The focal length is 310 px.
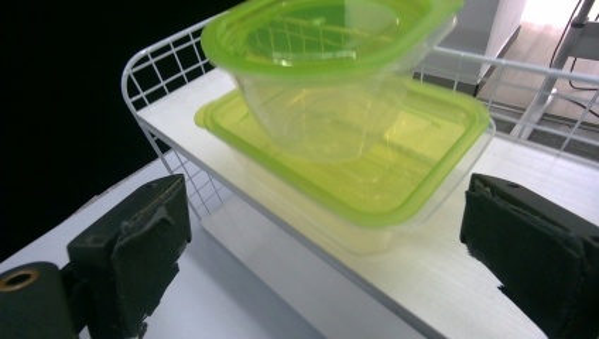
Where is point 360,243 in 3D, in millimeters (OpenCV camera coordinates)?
(35, 41, 170)

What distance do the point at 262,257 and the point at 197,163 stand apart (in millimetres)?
177

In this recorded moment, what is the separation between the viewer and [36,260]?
18.06 inches

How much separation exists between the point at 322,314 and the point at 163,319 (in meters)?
0.193

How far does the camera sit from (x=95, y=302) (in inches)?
2.51

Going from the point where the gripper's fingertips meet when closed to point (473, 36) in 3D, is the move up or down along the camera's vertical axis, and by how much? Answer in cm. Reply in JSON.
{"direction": "up", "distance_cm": 63.4}

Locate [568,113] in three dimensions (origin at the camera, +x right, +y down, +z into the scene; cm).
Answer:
(125.8, -26.3, 141.6)

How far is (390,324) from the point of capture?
1.019 feet

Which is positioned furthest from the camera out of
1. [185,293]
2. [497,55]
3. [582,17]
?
[497,55]

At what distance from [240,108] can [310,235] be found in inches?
3.83

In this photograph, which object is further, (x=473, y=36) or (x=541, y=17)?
(x=541, y=17)

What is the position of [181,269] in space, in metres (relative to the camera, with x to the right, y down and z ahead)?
(-0.155, 0.132, 0.407)

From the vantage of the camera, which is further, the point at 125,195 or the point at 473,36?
the point at 473,36

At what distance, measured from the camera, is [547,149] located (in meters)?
0.202

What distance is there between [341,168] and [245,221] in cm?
29.5

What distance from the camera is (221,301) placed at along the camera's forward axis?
369mm

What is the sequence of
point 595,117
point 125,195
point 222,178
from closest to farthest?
1. point 222,178
2. point 125,195
3. point 595,117

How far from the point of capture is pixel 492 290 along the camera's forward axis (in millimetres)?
146

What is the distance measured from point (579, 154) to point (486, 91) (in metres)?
0.513

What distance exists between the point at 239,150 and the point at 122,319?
117 millimetres

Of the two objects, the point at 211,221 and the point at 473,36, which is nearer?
the point at 211,221

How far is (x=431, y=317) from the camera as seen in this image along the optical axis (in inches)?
5.57

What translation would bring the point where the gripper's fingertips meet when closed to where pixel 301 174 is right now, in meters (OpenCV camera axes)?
(-0.007, -0.006, 0.042)

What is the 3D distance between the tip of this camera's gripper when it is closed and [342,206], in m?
0.024

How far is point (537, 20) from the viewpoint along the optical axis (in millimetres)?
1957

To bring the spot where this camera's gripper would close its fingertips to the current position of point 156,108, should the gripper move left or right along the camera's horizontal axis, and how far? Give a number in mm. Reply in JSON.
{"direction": "left", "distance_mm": 156}

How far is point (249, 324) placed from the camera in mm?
346
